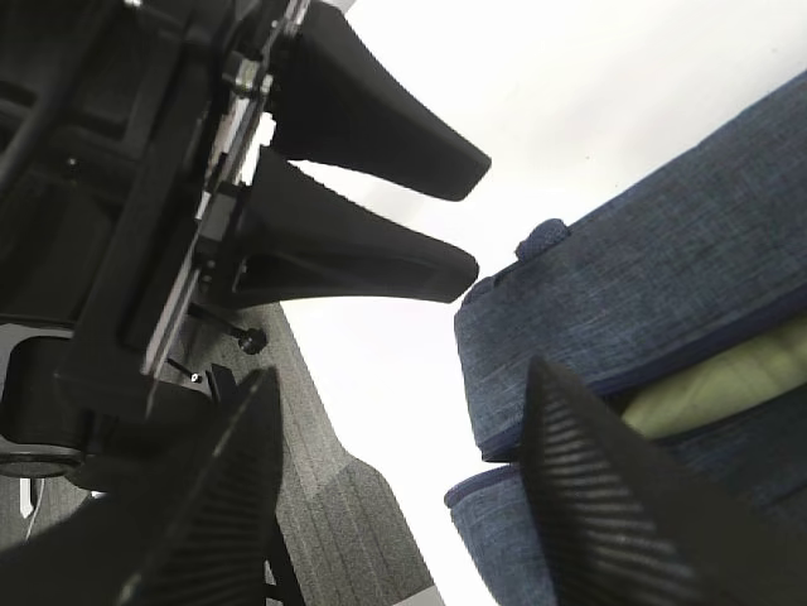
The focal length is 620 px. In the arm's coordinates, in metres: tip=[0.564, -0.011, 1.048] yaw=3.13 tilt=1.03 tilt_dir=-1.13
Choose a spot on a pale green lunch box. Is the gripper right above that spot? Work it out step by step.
Pale green lunch box: pixel (719, 386)
Where the gripper would land: (699, 511)
Gap right in the picture ≈ 0.045 m
Gap up in the picture ≈ 0.020 m
Picture right, in the arm's axes = (cos(yaw), sin(yaw)) = (cos(3.13), sin(3.13)) = (-1.000, 0.012)
Picture up, in the arm's axes = (-sin(yaw), cos(yaw)) = (-0.012, -1.000)
Move = gap right * picture right + gap up * picture up = 0.045 * (-1.000, 0.012) + 0.020 * (-0.012, -1.000) = (-0.045, -0.019) m
Goal = tip + move = (0.564, -0.011) + (-0.045, -0.019) = (0.519, -0.030) m
Length of the move = sqrt((-0.045)^2 + (-0.019)^2) = 0.049 m
Lined up (within 0.02 m)? 0.049 >= 0.02, so no
